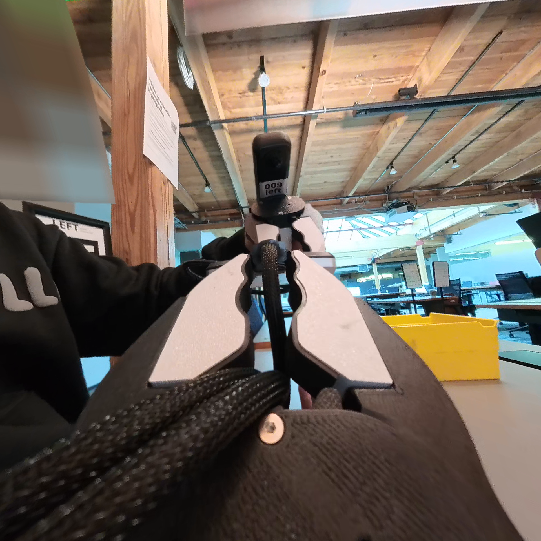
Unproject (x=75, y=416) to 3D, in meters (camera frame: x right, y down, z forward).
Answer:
(-0.270, 0.202, 0.315)

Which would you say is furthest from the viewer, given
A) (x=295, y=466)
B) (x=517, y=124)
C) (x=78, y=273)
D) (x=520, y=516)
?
(x=517, y=124)

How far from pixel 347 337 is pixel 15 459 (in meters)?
0.278

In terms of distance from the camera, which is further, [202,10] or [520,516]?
[202,10]

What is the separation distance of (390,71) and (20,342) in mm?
3814

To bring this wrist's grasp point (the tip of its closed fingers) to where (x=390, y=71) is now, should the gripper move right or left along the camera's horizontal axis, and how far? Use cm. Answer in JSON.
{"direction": "right", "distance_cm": 140.9}

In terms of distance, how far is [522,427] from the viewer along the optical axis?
0.862 feet

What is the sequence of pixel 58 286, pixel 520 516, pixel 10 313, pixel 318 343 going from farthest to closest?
1. pixel 58 286
2. pixel 10 313
3. pixel 520 516
4. pixel 318 343

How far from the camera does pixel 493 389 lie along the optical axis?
0.361m

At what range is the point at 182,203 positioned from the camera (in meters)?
4.845

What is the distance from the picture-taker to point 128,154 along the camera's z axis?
0.897 m

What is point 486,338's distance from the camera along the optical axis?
0.397m

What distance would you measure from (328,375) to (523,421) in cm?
38.6

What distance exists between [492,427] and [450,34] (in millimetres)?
3460

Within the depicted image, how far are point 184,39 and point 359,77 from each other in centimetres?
199.0

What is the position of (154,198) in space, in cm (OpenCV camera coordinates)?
(-44.8, -27.9, 88.0)

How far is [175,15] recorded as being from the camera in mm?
1754

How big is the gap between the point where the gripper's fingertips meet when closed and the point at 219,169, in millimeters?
4608

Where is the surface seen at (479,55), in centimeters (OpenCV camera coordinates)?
(238.4, -244.1, 258.2)

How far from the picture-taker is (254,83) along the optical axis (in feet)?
8.759

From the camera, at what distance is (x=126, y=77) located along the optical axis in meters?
0.946

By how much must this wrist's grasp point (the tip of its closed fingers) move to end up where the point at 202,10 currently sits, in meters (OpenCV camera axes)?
(-0.369, -1.395, 1.082)

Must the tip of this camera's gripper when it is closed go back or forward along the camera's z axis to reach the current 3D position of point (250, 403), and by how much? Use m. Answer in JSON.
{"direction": "back", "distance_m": 0.087}

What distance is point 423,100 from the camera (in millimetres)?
2620

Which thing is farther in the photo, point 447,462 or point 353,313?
point 353,313

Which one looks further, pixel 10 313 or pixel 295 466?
pixel 10 313

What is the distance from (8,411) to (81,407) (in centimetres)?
12.0
